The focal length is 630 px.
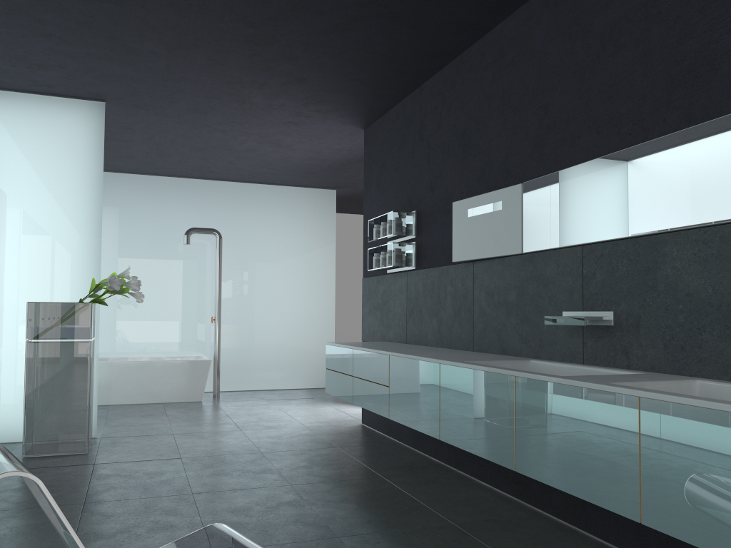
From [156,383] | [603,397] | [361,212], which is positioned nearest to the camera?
[603,397]

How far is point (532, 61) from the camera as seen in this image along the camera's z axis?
474cm

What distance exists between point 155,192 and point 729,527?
10.3 m

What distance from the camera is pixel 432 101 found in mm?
6345

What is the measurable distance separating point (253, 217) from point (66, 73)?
5.37 m

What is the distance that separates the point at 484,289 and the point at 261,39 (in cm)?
290

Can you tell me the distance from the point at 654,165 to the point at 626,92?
1.86 ft

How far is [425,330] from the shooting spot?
634 centimetres

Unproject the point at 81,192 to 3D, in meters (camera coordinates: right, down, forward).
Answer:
(-3.16, -1.06, 7.04)

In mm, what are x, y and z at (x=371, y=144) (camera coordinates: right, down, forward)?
(76, -1804, 7962)

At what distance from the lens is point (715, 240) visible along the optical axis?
10.5 feet

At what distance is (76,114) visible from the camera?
7.05m

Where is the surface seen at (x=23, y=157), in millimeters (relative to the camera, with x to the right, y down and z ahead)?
(-3704, -1412, 6849)

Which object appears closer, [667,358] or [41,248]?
[667,358]

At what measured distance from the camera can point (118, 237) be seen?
35.2ft

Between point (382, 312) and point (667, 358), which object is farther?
point (382, 312)

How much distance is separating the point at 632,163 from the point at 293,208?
28.3 ft

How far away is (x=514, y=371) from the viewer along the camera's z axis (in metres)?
3.57

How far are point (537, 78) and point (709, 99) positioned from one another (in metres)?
1.61

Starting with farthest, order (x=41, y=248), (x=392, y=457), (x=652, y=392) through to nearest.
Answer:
(x=41, y=248) → (x=392, y=457) → (x=652, y=392)

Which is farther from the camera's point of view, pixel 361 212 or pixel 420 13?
pixel 361 212

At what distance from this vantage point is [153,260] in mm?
10915

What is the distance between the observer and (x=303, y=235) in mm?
11848
